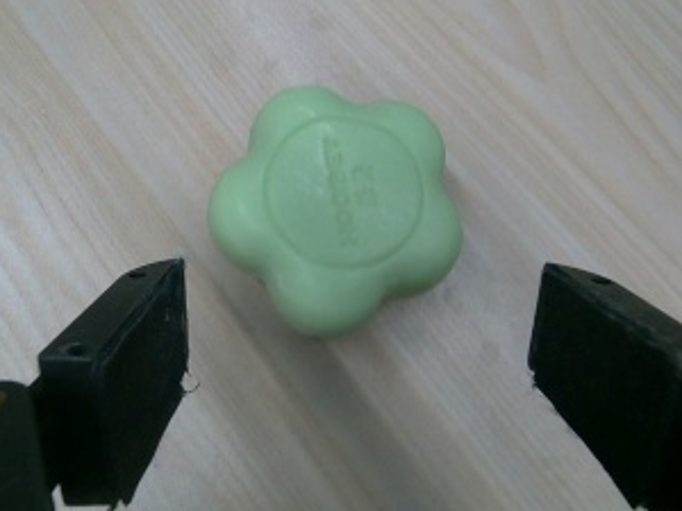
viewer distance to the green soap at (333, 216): 12 centimeters
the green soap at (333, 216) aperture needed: 6 centimeters
